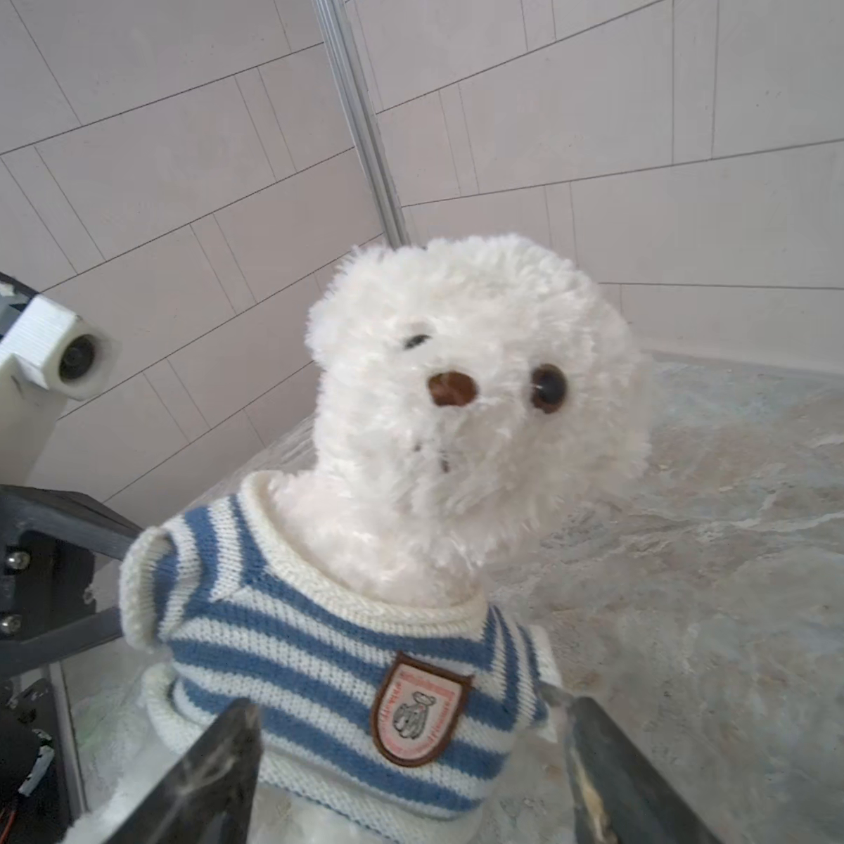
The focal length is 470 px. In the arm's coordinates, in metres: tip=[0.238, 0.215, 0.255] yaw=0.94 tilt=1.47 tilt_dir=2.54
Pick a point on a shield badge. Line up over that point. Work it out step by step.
Shield badge: pixel (420, 712)
Where the gripper would land: below the picture
Error right in the picture: about -0.010 m
Error up in the picture: about 0.036 m
Picture right, in the arm's axes = (cos(yaw), sin(yaw)) = (cos(0.94), sin(0.94)) = (0.590, 0.808)
Picture up, in the arm's axes = (-sin(yaw), cos(yaw)) = (-0.808, 0.590)
Move = error right * picture right + error up * picture up = -0.010 * (0.590, 0.808) + 0.036 * (-0.808, 0.590) = (-0.035, 0.013) m
Target = tip + move = (0.238, 0.215) + (-0.035, 0.013) = (0.203, 0.228) m
Length of the move = sqrt((-0.035)^2 + 0.013^2) = 0.037 m
Already lined up (within 0.02 m)? 0.037 >= 0.02, so no
